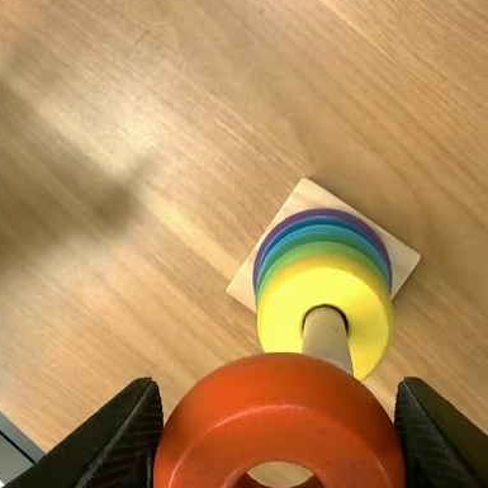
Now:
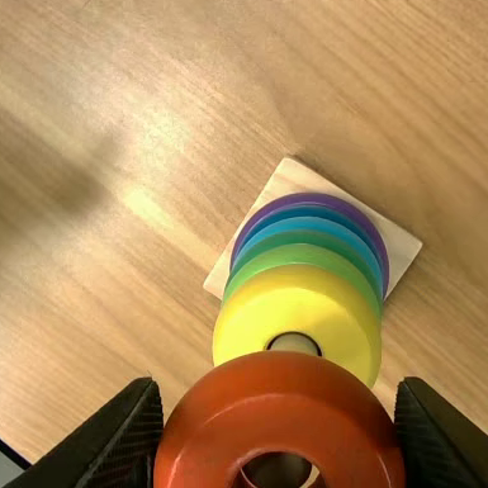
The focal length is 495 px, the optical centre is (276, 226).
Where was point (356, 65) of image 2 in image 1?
[369, 106]
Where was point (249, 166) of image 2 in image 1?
[271, 188]
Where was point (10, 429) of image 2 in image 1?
[36, 424]
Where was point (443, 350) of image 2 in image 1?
[438, 359]
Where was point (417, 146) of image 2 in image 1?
[419, 177]
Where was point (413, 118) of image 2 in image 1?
[417, 153]
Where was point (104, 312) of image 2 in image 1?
[133, 316]
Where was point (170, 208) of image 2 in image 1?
[199, 223]
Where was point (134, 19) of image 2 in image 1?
[178, 58]
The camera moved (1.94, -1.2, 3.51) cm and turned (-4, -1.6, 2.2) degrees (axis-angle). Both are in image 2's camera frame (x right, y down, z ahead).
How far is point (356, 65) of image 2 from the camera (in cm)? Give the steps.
Match in image 1: (369, 106)
Lens distortion: small
Without the rotation = (369, 106) rotated by (4, 1.6, -2.2) degrees = (380, 64)
Shift in x = 380 - 356 = 24 px
Pixels from centre = 380 - 276 = 104 px
Depth = (focal length * move right - pixels from centre * move ahead) / shift = (495 * 1.94 - 104 * 3.51) / 24 = (960.3 - 365.04) / 24 = 595.26 / 24 = 24.8 cm
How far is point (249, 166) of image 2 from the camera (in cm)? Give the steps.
Match in image 1: (271, 188)
Lens distortion: small
Without the rotation = (271, 188) rotated by (4, 1.6, -2.2) degrees = (283, 153)
Shift in x = 283 - 249 = 34 px
Pixels from centre = 283 - 276 = 7 px
Depth = (focal length * move right - pixels from centre * move ahead) / shift = (495 * 1.94 - 7 * 3.51) / 34 = (960.3 - 24.57) / 34 = 935.73 / 34 = 27.5 cm
